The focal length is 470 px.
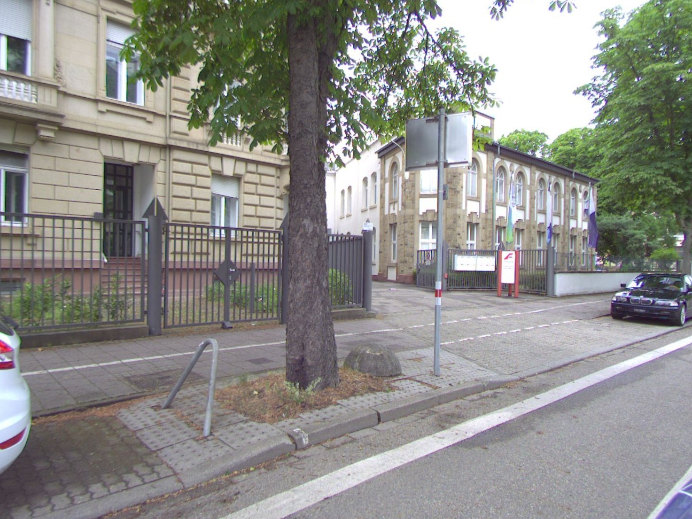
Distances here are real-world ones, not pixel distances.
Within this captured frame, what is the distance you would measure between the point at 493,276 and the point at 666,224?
125ft

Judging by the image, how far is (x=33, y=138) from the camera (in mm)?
11633

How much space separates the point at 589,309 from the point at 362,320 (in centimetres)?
844

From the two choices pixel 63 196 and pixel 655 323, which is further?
pixel 655 323

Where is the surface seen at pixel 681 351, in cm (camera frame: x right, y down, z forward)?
(616, 162, 896)

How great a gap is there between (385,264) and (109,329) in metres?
22.3

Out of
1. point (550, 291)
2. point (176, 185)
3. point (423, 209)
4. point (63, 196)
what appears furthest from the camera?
point (423, 209)

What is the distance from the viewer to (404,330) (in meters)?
9.90

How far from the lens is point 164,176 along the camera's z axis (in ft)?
46.1

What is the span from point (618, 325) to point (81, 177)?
14.8 meters

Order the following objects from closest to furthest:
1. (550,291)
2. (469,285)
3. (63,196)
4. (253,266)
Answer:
(253,266) < (63,196) < (550,291) < (469,285)

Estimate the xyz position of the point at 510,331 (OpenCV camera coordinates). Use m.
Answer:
(3.61, 1.53, 10.49)

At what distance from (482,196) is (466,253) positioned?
6881mm

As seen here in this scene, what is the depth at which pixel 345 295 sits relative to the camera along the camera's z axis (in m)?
11.4

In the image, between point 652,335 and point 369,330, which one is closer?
point 369,330

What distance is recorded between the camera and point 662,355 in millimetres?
8427

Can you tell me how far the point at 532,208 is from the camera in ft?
102

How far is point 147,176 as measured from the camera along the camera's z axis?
48.2 ft

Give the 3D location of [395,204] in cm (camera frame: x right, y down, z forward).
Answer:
(290, -312, 2753)

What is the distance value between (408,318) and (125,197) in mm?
10055

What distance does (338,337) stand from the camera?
8687mm

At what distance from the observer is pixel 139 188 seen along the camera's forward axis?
15.2 m
